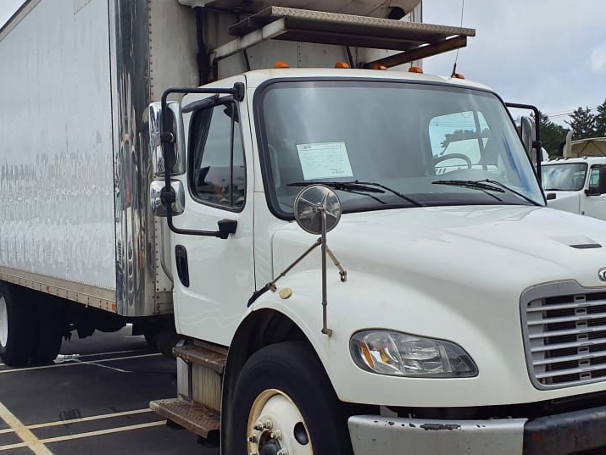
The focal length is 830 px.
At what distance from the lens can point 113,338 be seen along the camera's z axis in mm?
11668

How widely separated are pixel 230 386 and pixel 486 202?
172 cm

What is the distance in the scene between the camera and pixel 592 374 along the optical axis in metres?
3.57

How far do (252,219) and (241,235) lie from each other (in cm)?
14

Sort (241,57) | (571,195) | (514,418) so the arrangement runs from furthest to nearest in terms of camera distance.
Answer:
(571,195) → (241,57) → (514,418)

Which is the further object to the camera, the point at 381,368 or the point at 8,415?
the point at 8,415

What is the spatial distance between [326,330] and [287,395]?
449mm

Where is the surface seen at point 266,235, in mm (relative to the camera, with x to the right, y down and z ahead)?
(-195, 40, 4403)

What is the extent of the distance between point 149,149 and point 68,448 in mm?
2357

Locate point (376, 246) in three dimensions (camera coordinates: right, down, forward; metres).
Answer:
(0.34, 0.09, 3.83)

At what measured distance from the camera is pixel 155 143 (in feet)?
15.4

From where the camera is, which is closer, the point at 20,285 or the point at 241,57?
the point at 241,57

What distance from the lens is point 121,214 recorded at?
565cm

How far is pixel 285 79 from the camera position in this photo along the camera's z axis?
460 centimetres

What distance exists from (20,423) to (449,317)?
472 centimetres

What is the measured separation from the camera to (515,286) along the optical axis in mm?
3413

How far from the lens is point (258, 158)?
4444mm

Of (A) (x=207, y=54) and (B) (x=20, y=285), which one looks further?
(B) (x=20, y=285)

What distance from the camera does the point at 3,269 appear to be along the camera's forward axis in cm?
911

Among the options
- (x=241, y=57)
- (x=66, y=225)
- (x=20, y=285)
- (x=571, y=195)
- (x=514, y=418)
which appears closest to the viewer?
(x=514, y=418)

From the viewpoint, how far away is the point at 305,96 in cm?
459

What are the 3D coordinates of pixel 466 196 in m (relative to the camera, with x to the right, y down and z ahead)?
(0.89, -0.17, 4.55)

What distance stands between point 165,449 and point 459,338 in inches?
131
